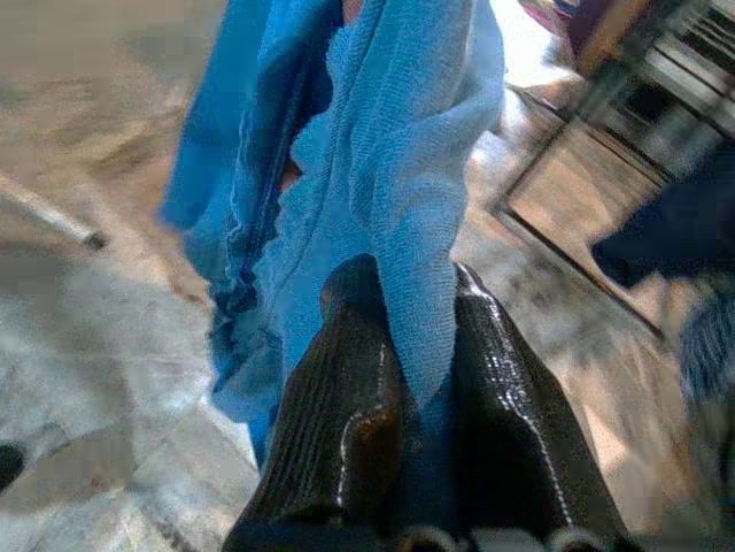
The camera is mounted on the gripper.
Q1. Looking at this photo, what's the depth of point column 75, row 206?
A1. 37.7 inches.

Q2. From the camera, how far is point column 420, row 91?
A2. 2.9 inches.

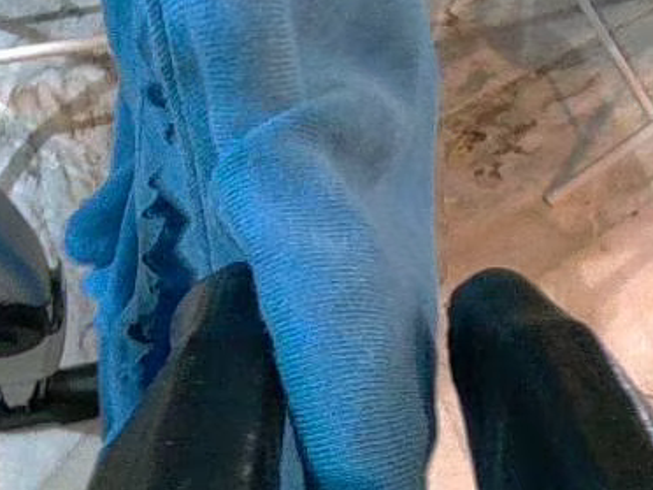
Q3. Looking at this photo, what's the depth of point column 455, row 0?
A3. 49.8 inches.

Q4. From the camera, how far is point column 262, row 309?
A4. 3.1 inches.

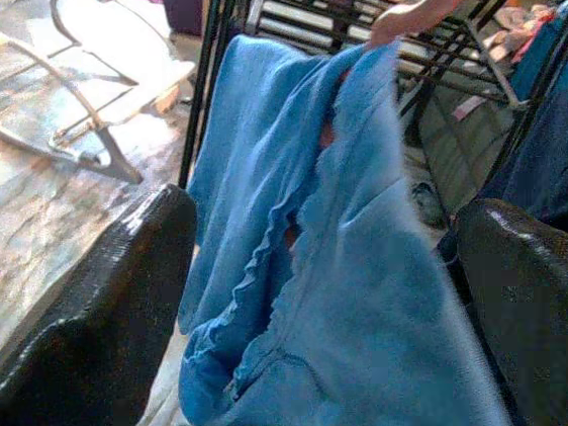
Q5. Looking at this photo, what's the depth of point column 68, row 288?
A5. 2.4 inches.

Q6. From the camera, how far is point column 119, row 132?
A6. 44.0 inches.

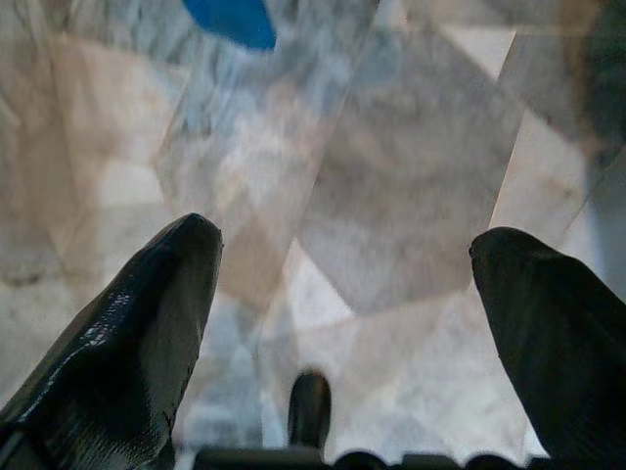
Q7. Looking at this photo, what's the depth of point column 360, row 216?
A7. 26.6 inches.

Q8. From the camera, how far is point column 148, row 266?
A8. 2.8 inches.

